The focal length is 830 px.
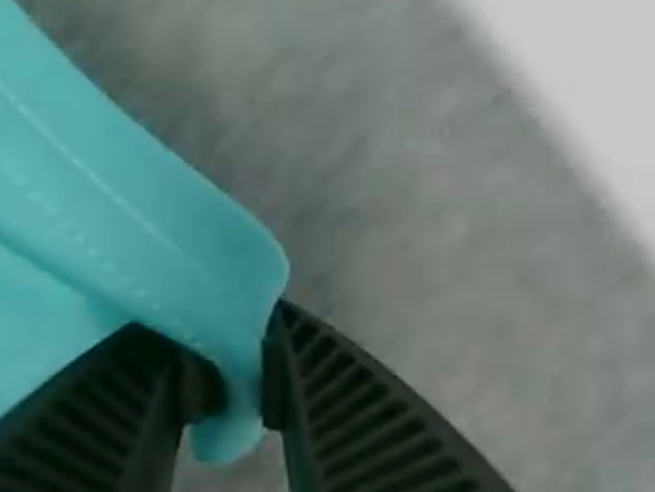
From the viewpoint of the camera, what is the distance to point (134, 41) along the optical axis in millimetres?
268

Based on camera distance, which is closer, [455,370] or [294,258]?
[294,258]

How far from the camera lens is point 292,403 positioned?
11.0 centimetres

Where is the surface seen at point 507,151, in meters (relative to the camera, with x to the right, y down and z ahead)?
(0.082, -0.043, 0.380)

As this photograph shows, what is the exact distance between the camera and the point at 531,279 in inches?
15.39

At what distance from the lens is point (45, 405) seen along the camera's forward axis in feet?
0.329

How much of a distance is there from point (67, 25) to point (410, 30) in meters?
0.147

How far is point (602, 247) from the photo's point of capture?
16.64 inches

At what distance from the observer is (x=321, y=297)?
0.318 meters

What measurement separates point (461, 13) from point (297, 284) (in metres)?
0.144

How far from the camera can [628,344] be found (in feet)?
1.431

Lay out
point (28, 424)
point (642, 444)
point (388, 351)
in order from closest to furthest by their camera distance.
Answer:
point (28, 424) → point (388, 351) → point (642, 444)

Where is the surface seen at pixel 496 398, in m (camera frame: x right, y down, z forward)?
(0.074, 0.066, 0.378)

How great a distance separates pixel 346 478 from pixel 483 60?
303 mm

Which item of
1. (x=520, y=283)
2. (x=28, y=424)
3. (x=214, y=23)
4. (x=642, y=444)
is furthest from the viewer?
(x=642, y=444)

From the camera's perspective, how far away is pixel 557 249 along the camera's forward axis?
1.319ft

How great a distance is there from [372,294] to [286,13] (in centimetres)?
11.4

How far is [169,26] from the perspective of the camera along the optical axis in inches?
10.86

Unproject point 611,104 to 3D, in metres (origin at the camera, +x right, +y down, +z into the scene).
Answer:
(0.129, -0.064, 0.382)

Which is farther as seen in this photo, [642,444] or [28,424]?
[642,444]

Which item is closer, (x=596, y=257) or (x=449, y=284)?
(x=449, y=284)
